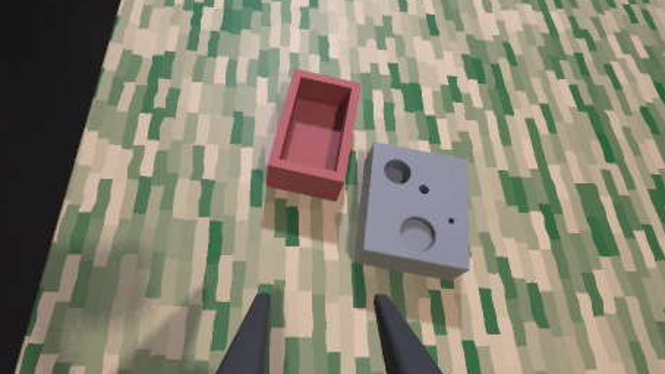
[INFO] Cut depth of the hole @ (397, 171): 13 millimeters
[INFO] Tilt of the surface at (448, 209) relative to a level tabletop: 0°
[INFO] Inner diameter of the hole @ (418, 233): 24 millimeters
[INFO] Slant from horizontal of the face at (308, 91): 90°
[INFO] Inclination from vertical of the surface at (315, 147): 90°
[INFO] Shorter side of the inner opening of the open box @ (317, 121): 40 millimeters
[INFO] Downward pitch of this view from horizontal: 63°
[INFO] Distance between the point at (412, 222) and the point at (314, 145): 95 millimeters
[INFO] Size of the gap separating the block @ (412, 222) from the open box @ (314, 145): 17 millimeters
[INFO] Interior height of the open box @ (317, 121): 27 millimeters
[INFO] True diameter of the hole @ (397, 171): 20 millimeters
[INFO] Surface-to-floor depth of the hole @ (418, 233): 6 millimeters
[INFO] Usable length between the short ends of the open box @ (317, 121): 75 millimeters
